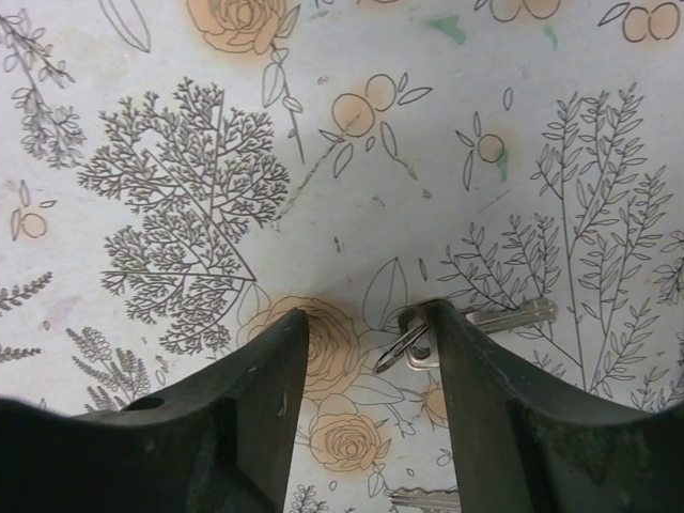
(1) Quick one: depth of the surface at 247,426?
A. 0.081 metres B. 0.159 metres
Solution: A
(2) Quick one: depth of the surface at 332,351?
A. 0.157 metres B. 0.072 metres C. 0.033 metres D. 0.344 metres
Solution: A
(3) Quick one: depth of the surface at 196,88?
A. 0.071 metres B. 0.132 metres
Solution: B
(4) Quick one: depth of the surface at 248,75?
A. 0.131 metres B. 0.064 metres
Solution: A
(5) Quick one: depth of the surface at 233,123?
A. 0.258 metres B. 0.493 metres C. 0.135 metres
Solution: C
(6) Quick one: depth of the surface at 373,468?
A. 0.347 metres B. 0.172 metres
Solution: B
